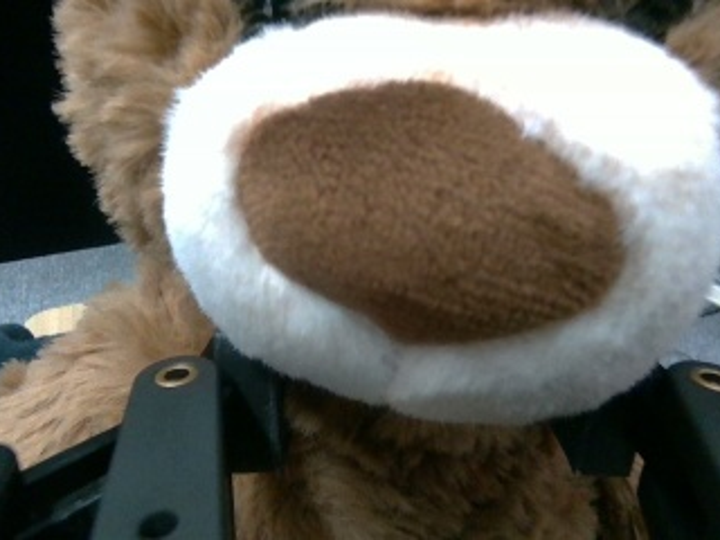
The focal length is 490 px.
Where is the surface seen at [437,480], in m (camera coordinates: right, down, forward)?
(0.013, 0.035, 0.082)

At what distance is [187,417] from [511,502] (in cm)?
5.5

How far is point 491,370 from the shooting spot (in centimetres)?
5.8

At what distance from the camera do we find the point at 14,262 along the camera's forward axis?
131.4cm

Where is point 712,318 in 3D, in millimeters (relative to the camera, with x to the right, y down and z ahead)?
(1160, 159, 1590)

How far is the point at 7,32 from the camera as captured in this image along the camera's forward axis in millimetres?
1005

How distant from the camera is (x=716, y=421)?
0.201ft

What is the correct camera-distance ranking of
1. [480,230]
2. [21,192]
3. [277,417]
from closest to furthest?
1. [480,230]
2. [277,417]
3. [21,192]

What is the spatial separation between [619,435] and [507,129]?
54 mm

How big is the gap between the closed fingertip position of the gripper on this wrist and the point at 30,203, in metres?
1.416

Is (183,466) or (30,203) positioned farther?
(30,203)

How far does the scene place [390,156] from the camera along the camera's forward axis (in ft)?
0.171

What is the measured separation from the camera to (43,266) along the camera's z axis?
140.7 centimetres

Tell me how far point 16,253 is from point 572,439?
1550mm

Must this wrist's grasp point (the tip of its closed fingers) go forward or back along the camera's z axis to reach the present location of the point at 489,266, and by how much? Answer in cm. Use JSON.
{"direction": "back", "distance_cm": 6.2}

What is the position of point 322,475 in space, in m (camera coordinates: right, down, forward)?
(-0.006, 0.035, 0.083)

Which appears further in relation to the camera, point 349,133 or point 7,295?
point 7,295

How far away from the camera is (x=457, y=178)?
0.165ft

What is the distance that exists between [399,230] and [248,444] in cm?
4.7

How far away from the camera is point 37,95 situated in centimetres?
109.6

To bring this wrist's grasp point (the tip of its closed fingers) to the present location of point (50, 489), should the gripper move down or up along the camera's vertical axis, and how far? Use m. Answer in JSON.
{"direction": "down", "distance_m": 0.023}

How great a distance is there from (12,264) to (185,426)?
5.391 ft

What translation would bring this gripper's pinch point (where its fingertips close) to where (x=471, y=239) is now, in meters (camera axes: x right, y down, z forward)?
(0.002, -0.009, -0.062)

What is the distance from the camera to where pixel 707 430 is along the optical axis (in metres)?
0.060

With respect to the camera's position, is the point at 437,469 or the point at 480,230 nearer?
the point at 480,230

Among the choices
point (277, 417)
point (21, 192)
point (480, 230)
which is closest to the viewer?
point (480, 230)
